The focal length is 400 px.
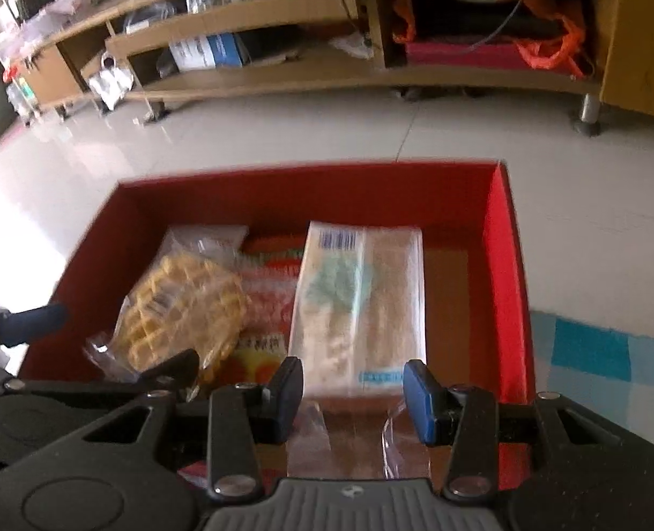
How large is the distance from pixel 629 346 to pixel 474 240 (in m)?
0.127

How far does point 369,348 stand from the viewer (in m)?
0.187

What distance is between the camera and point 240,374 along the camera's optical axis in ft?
0.698

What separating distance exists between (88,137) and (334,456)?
141.6cm

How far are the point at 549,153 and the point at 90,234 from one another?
719mm

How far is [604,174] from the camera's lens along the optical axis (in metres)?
0.580

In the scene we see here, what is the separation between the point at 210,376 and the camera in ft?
0.655

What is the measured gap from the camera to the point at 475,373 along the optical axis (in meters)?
0.202

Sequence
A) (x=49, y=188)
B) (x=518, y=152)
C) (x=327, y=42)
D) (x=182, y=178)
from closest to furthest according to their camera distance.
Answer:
1. (x=182, y=178)
2. (x=518, y=152)
3. (x=327, y=42)
4. (x=49, y=188)

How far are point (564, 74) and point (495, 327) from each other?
0.598 meters

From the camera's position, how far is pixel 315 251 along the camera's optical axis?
23.1cm

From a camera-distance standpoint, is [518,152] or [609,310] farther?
[518,152]

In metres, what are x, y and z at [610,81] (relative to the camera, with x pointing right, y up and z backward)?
(0.450, 0.303, -0.473)

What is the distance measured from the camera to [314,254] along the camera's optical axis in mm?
229

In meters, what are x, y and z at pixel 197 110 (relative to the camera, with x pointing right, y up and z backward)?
(-0.363, 0.431, -1.013)

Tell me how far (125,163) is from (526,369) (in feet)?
3.592

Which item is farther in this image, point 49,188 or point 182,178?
point 49,188

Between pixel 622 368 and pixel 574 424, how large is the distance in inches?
6.53

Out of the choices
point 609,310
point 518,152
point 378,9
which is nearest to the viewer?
point 609,310

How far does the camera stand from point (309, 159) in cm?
76.4

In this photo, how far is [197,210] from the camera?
28.6cm

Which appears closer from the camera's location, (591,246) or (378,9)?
(591,246)

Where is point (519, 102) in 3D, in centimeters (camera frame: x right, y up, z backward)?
(40.6, 35.4, -73.3)
